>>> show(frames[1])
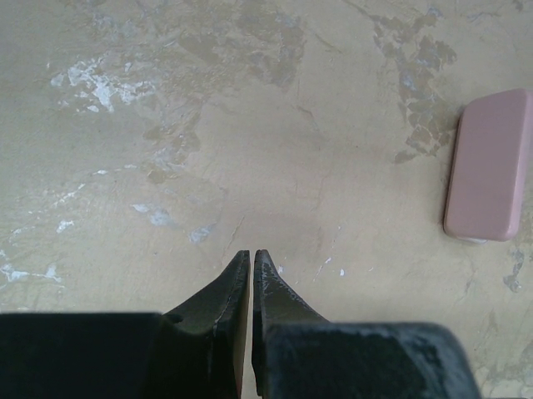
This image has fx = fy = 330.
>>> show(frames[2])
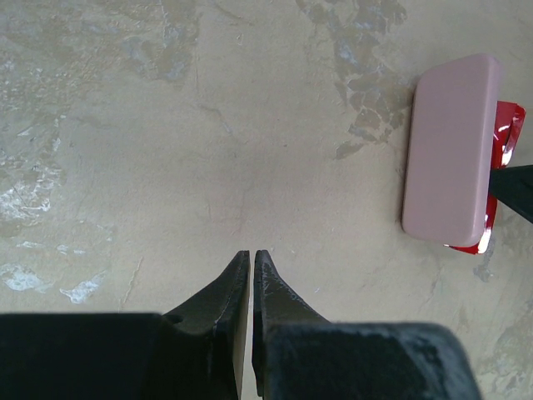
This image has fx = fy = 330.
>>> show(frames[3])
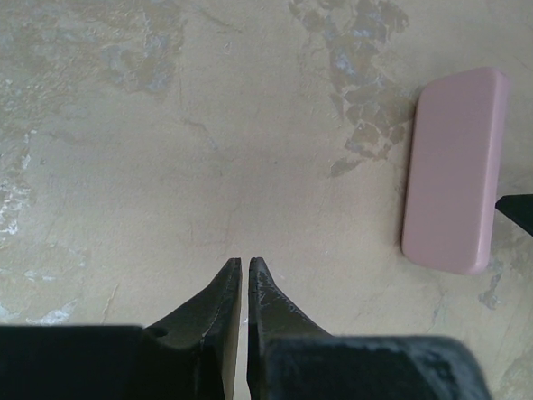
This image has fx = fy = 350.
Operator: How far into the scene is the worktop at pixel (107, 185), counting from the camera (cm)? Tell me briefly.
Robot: The depth is 23.6cm.
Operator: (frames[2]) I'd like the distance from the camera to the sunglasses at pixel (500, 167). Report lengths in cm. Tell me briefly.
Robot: That's 28.9cm.
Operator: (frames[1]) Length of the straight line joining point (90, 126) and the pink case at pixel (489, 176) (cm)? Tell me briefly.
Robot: My estimate is 39.0cm.
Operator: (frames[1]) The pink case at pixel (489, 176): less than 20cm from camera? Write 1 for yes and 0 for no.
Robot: 0
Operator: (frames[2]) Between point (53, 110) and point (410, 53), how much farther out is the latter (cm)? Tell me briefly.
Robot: It's 11.6cm farther away.
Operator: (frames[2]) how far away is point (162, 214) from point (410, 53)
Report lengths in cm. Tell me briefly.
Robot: About 29.3cm apart.
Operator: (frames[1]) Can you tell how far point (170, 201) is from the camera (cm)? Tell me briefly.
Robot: Around 28.6cm.
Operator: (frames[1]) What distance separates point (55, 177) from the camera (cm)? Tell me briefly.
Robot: Estimated at 25.6cm.
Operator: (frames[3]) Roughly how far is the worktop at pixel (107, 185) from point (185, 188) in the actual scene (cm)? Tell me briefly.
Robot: 5.2cm or so.
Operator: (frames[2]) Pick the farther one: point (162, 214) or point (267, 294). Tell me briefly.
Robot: That's point (162, 214).
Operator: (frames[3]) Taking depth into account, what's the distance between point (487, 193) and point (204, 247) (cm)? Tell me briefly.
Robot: Straight line: 21.5cm.
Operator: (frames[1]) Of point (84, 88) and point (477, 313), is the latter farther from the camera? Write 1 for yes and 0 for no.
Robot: 1
